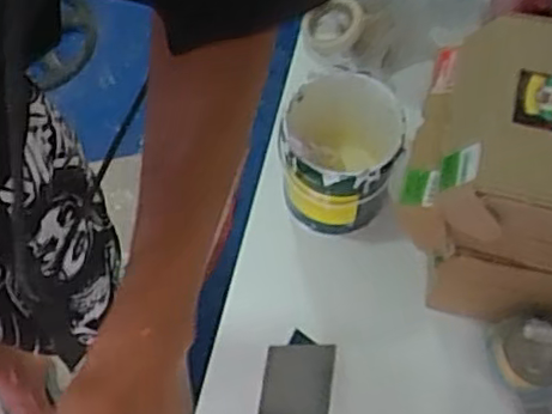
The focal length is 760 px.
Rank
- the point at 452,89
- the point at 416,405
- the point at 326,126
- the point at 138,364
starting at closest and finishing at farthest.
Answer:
the point at 138,364
the point at 452,89
the point at 416,405
the point at 326,126

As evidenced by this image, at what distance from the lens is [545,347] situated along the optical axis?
101.1 cm

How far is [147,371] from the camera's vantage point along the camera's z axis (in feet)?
1.245

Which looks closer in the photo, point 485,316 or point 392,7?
point 485,316

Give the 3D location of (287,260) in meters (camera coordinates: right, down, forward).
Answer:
(0.019, 0.086, 1.216)

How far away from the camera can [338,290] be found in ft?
3.827

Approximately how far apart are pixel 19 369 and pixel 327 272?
1.701 feet

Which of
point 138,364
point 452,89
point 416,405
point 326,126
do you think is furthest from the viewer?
point 326,126

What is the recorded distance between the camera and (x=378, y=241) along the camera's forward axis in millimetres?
1173

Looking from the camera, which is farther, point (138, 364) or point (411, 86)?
point (411, 86)

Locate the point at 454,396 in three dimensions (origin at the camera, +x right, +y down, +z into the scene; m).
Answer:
(0.241, 0.257, 1.033)

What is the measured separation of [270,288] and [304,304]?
6.2 cm

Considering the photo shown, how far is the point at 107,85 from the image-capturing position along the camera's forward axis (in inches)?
23.19

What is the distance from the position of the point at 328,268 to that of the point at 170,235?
0.808 meters

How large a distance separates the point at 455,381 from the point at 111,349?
76.0cm

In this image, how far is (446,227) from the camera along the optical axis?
90.6 cm

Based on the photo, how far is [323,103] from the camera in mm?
1140

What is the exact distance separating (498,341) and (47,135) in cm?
69.6

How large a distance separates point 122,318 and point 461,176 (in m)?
0.559

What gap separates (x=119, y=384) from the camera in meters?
0.369

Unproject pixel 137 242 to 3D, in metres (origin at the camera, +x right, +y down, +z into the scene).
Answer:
(-0.074, 0.019, 0.401)

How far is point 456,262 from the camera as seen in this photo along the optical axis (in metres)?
1.096
